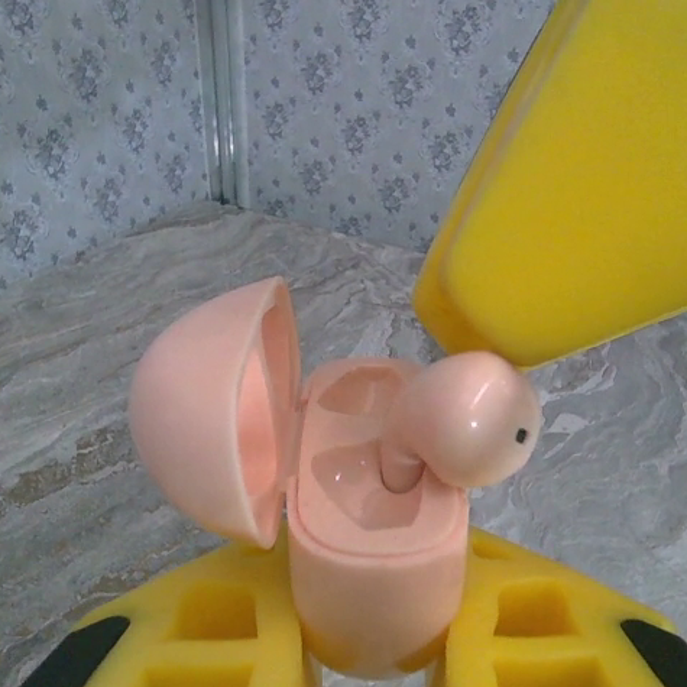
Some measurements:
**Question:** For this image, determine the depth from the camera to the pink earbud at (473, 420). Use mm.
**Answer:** around 56 millimetres

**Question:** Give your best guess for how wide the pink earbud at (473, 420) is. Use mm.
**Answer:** around 17 millimetres

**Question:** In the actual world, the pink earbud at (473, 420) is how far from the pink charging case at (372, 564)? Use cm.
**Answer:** around 1.7 centimetres

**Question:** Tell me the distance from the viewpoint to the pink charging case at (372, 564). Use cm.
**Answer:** around 5.6 centimetres

